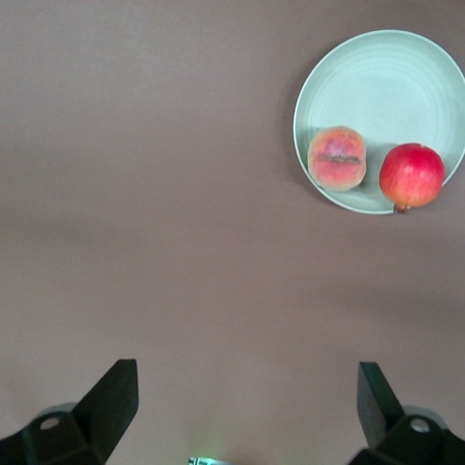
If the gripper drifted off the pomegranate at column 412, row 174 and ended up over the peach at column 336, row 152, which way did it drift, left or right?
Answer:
Left
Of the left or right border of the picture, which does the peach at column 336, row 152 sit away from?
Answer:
Left
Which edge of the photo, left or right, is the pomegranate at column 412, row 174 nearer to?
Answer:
Right
